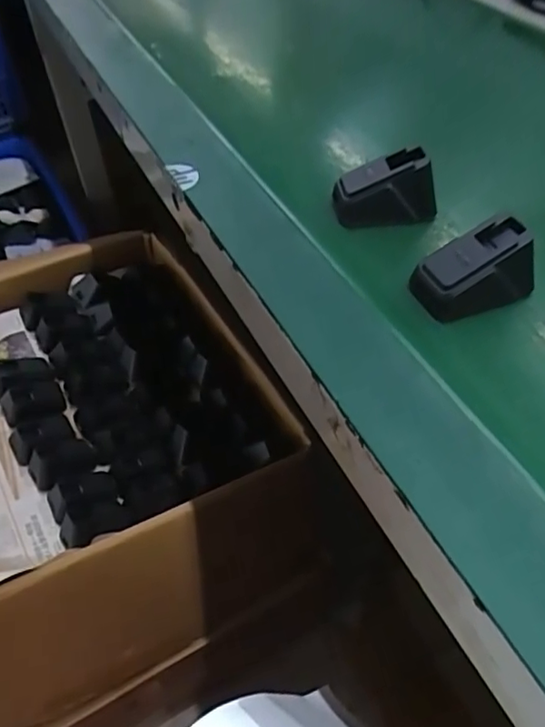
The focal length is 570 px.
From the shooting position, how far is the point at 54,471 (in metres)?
0.626

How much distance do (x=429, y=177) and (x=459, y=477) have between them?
0.678 ft

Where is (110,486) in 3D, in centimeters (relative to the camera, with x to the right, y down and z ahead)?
(-18.3, 13.9, 64.1)

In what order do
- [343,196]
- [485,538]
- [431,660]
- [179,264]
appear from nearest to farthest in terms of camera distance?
[485,538]
[343,196]
[179,264]
[431,660]

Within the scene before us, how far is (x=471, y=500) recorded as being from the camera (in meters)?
0.256

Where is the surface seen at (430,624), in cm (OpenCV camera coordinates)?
(25.0, 41.4, 89.8)

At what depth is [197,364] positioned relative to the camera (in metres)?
0.697

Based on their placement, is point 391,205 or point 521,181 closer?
point 391,205

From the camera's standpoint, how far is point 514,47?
774mm

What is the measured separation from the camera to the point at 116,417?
690 mm

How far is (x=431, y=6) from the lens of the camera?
79.7cm

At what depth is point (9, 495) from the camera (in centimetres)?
62.5

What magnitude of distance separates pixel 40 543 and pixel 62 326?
272 millimetres

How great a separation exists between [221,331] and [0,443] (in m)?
0.289

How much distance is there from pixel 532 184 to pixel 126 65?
0.705 metres

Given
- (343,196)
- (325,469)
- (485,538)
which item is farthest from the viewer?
(325,469)

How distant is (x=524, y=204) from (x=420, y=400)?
83.0 centimetres

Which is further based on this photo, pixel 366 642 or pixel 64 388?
pixel 366 642

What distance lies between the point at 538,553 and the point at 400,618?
75.9cm

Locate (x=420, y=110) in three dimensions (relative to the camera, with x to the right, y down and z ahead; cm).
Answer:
(26.7, -45.8, 102.6)

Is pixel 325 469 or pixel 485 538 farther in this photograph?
pixel 325 469

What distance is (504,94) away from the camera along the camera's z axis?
0.843m

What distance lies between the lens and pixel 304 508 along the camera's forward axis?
2.259ft
